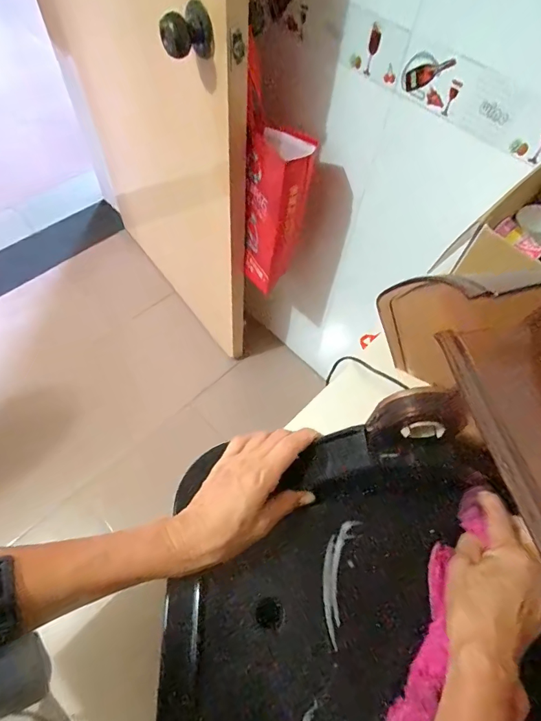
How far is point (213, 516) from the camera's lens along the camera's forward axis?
0.335m

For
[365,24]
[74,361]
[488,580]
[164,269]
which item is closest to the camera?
[488,580]

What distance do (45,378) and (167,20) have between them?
115.8 centimetres

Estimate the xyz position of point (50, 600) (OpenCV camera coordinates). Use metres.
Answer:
(-0.148, 0.161, 0.281)

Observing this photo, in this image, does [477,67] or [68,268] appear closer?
[477,67]

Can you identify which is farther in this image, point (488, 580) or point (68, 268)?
point (68, 268)

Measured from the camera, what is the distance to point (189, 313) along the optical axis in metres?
1.506

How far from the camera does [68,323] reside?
1520mm

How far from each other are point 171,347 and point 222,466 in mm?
1139

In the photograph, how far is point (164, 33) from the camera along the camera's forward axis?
1.990 feet

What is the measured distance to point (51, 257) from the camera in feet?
5.295

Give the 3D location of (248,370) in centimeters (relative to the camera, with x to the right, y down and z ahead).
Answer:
(-7.4, 3.3, 139.0)

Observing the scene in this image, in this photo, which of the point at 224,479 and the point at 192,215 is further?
the point at 192,215

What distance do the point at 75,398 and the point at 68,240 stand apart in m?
0.647

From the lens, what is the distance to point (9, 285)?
1575mm

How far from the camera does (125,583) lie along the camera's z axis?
12.01 inches

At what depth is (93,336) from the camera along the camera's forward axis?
4.945 ft

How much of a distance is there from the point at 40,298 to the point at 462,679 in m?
1.621

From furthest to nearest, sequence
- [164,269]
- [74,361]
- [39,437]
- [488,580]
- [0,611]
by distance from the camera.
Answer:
1. [164,269]
2. [74,361]
3. [39,437]
4. [488,580]
5. [0,611]

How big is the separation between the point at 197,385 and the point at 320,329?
0.445 m

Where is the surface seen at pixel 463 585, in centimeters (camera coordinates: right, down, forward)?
(14.6, 17.0, 31.7)

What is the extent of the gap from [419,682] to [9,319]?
1588 mm

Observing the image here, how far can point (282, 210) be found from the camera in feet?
2.683
